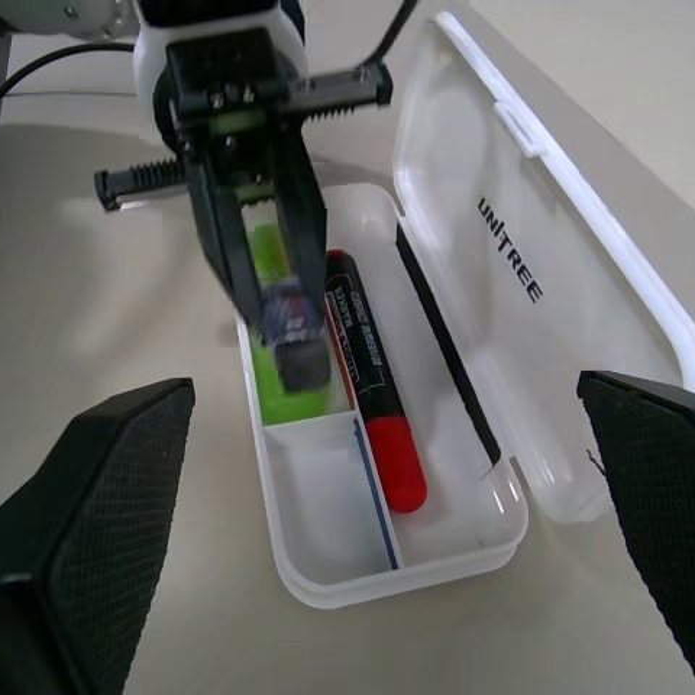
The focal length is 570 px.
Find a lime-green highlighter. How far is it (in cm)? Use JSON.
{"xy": [281, 406], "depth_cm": 21.4}
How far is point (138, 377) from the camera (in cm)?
23.5
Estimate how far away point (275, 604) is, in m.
0.18
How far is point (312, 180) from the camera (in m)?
0.18
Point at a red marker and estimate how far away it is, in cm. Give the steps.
Pixel: (365, 368)
Edge pixels: (351, 387), (390, 374)
Span in the image = √((390 - 351)² + (387 - 374)²) = 41 px
Real span ≈ 1.5 cm
Depth = focal length · real span / span in the image = 570 · 1.5 / 41 = 20.9 cm
